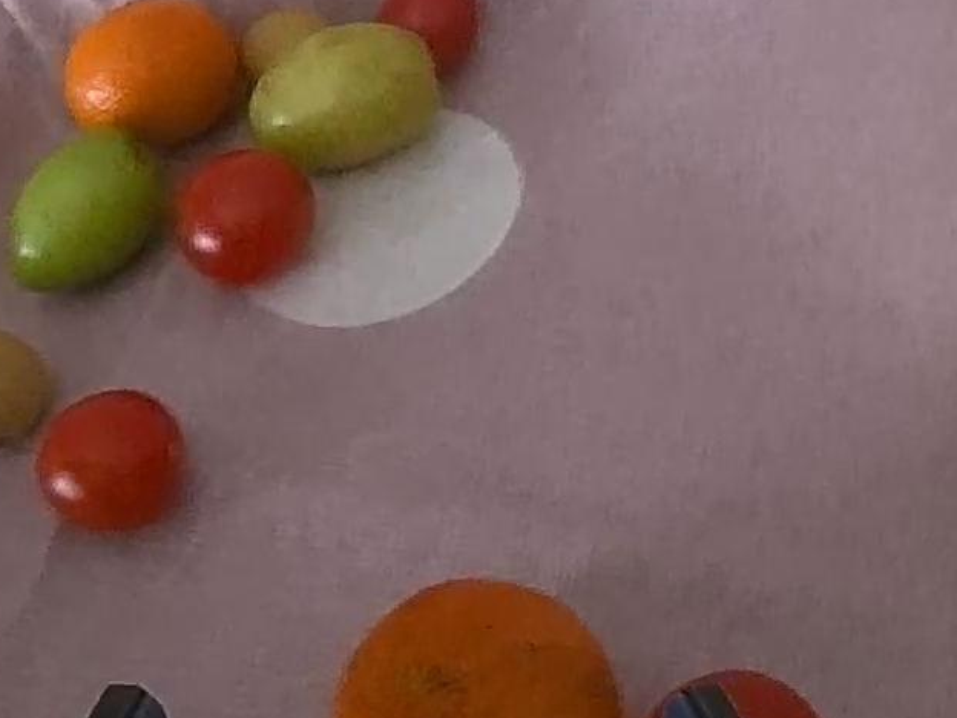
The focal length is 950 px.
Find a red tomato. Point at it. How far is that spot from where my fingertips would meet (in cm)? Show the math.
Where the fingertips would meet: pixel (423, 713), depth ~ 12.9 cm
Red tomato: pixel (108, 459), depth ~ 17.1 cm
Ahead = object depth - fingertip depth = 17.1 - 12.9 = 4.2 cm
Right of the fingertips ~ -5.9 cm
Down from the fingertips ~ -3.5 cm
Distance = sqrt(ahead**2 + right**2 + down**2) = sqrt(4.2**2 + (-5.9)**2 + (-3.5)**2) = 8.0 cm
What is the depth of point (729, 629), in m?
0.151
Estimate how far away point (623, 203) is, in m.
0.201
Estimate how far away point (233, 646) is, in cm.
16.8
